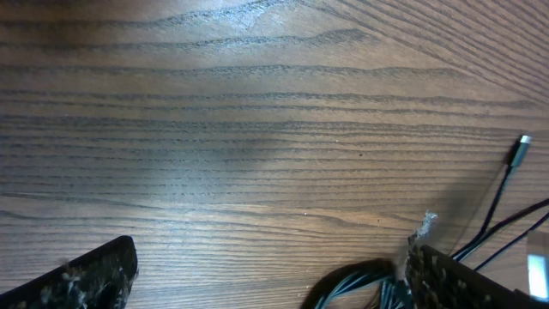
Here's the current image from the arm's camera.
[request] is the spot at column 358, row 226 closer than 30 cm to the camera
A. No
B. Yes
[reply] B
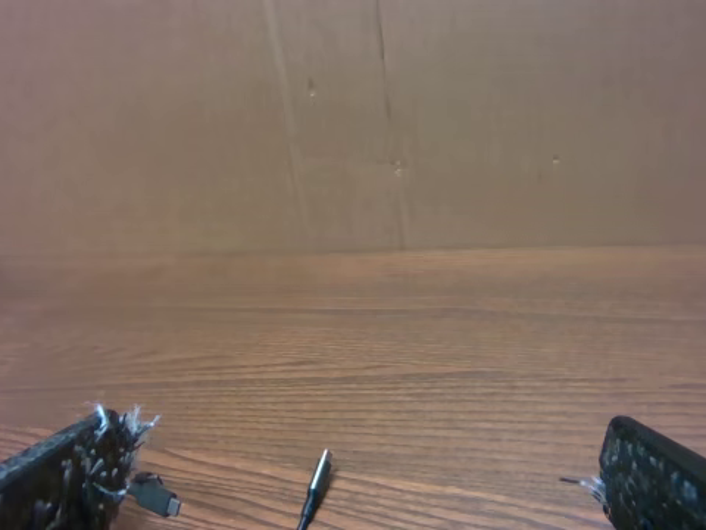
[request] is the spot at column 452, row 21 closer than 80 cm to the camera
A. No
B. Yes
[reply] B
